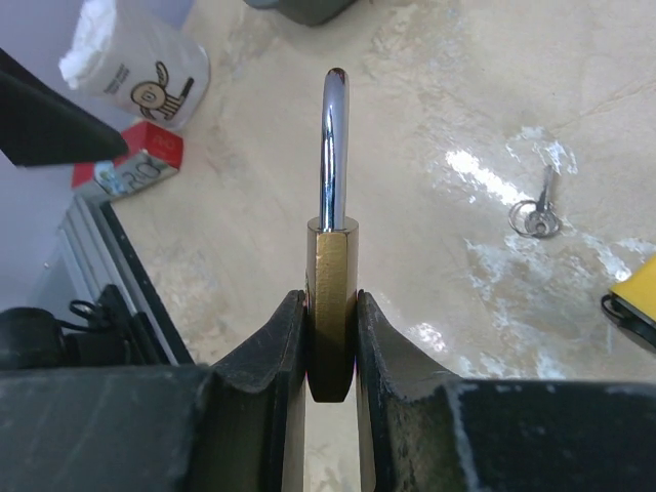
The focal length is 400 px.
[request] Range to the spot at pixel 589,211, in cm? No need to be exact.
[reply] 23 centimetres
[request] I'd like the distance from the camera to the spot at pixel 578,300. Answer in cm. No need to be exact.
[reply] 23 centimetres
[request] which is nearer, the spot at pixel 301,258 or the spot at pixel 510,98
[reply] the spot at pixel 510,98
